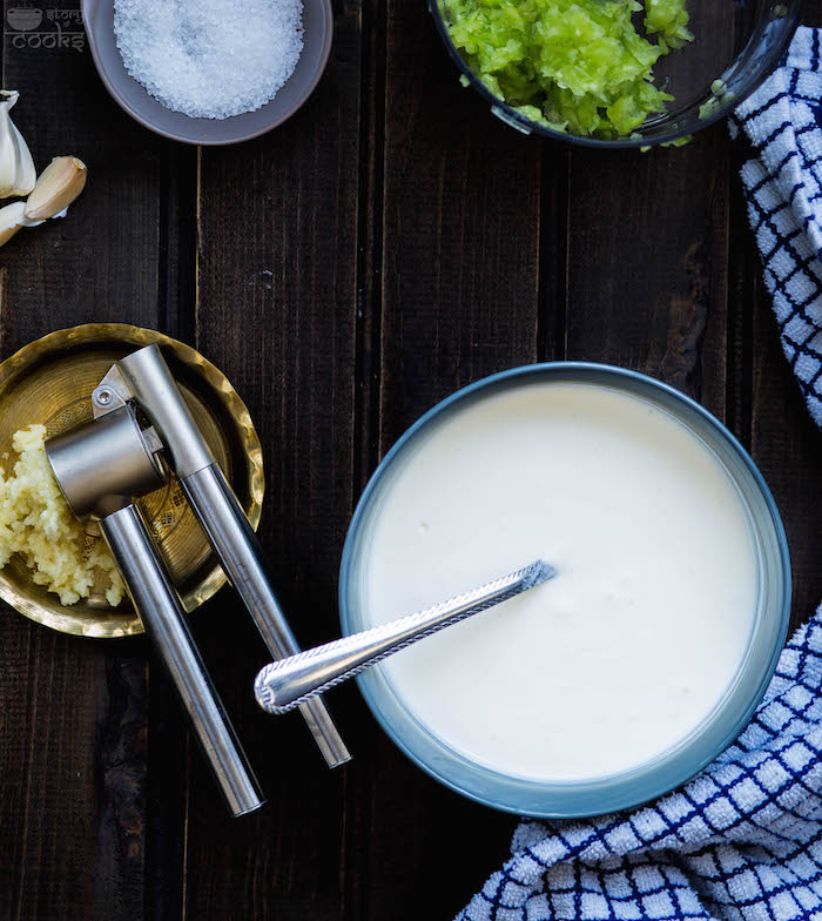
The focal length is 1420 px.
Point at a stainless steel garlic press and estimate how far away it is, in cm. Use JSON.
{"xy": [109, 501], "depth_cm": 54.5}
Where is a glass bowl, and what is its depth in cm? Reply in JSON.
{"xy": [692, 743], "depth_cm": 54.6}
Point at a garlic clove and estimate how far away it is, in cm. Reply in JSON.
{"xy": [55, 189], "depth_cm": 58.0}
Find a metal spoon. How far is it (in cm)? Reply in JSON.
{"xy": [381, 641], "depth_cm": 49.4}
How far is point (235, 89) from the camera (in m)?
0.578
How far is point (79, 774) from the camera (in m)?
0.595
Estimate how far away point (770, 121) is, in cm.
57.8
